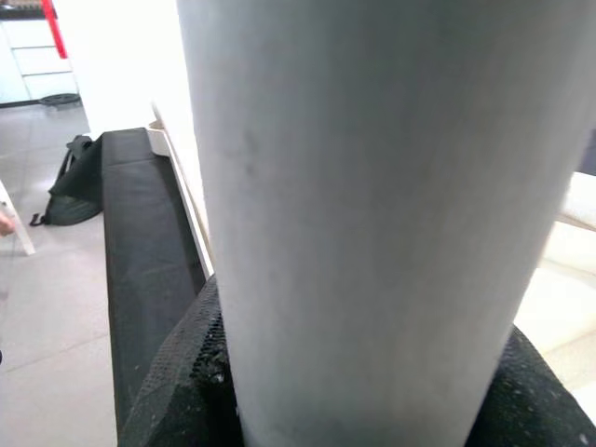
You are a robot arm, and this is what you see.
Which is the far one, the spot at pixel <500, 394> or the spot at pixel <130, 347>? The spot at pixel <130, 347>.
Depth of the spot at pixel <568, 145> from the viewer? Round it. ~2 in.
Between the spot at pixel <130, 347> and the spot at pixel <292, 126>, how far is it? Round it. ~11 in.
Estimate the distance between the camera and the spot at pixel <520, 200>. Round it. ~2 in.
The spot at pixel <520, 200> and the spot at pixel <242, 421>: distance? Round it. ~2 in.
